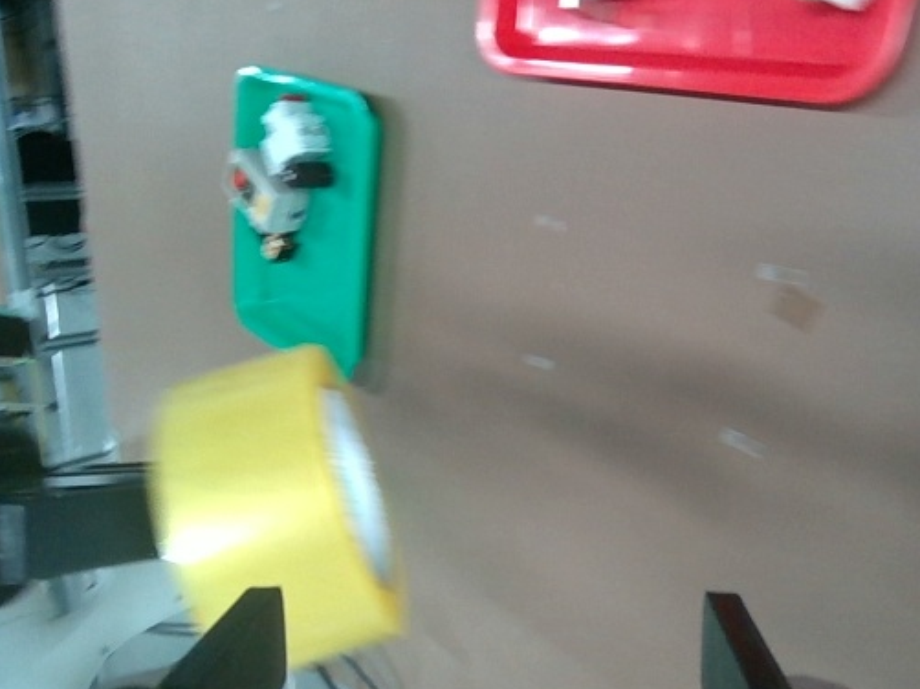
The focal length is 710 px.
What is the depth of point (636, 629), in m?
0.64
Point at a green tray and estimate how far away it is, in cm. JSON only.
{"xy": [308, 299], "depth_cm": 88.2}
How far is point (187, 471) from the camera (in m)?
0.29
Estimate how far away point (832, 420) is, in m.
0.49
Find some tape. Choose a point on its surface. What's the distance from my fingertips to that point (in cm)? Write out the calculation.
Where the fingertips would meet: pixel (500, 607), depth ≈ 16.4 cm
Tape: pixel (268, 501), depth ≈ 28.7 cm
Forward = object depth − fingertip depth = 28.7 − 16.4 = 12.3 cm
Right of the fingertips ≈ -10.2 cm
Down from the fingertips ≈ 0.2 cm
Distance = √(forward² + right² + down²) = √(12.3² + (-10.2)² + 0.2²) = 16.0 cm
